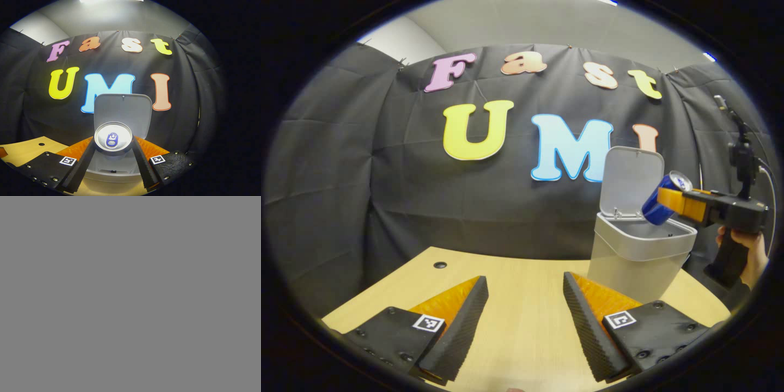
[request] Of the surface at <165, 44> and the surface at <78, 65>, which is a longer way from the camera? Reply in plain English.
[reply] My answer is the surface at <165, 44>.
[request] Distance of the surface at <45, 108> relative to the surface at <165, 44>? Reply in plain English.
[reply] ~53.9 in
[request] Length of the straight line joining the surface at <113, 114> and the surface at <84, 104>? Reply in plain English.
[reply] I'd say 15.3 in.
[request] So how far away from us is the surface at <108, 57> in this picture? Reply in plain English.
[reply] Maybe 24.5 in.
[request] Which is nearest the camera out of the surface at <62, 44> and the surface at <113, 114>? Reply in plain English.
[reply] the surface at <113, 114>
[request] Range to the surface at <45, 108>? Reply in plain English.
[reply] Roughly 17.8 in.
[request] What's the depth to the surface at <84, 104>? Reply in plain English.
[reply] Its depth is about 20.9 in.
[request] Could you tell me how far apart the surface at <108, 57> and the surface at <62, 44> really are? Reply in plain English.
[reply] Roughly 24.5 in.
